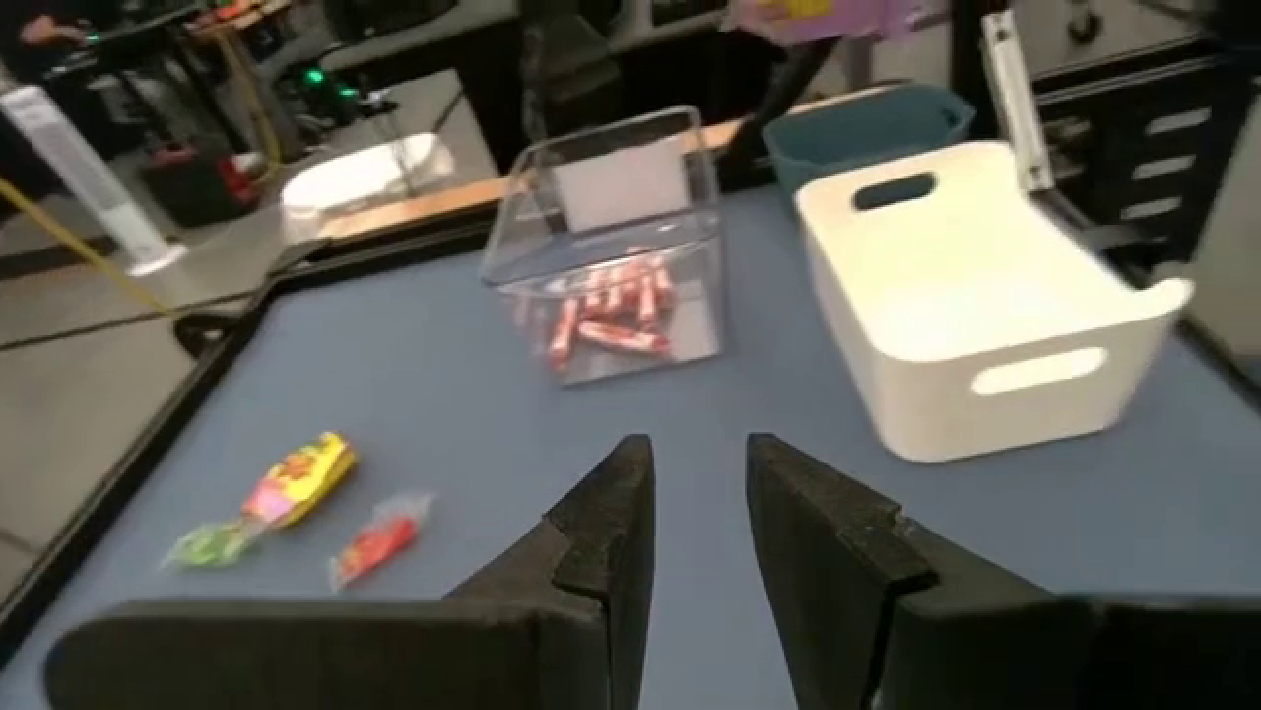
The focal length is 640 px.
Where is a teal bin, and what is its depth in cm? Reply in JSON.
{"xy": [903, 121], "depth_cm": 56.3}
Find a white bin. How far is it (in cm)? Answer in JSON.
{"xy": [966, 298], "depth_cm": 41.9}
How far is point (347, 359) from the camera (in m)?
0.564
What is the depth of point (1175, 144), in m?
0.573
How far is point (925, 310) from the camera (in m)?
0.425
